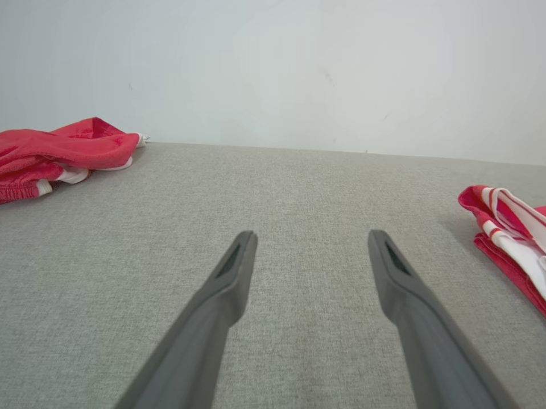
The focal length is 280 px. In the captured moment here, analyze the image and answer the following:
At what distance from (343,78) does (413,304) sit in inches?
25.62

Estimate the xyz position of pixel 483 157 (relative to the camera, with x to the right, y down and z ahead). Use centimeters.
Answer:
(59.9, -13.3, 73.1)

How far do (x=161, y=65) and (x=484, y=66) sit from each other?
2.429 ft

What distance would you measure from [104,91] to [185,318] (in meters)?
0.748

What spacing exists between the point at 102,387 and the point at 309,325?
11.9 cm

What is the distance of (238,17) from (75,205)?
0.485 m

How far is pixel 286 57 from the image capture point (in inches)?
23.71

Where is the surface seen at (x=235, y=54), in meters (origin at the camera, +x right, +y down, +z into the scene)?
(-0.080, -0.323, 0.603)

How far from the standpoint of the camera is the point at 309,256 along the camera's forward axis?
22.6 cm

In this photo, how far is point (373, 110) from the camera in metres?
0.664

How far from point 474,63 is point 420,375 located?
0.781 meters

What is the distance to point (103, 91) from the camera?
65.9cm

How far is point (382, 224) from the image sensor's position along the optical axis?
0.849 feet

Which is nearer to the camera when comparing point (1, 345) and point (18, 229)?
point (1, 345)

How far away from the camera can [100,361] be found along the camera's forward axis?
169 mm

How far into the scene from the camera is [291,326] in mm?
182

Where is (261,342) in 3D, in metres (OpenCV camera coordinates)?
(-0.007, 0.084, 0.175)

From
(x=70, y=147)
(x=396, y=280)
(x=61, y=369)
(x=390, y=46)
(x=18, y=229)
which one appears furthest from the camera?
(x=390, y=46)

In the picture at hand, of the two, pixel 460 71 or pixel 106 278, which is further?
pixel 460 71

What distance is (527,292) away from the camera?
19.5 cm

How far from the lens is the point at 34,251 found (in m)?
0.238

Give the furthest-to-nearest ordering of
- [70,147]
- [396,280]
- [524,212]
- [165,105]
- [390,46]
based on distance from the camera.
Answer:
[165,105], [390,46], [70,147], [524,212], [396,280]

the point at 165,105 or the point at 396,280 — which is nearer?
the point at 396,280
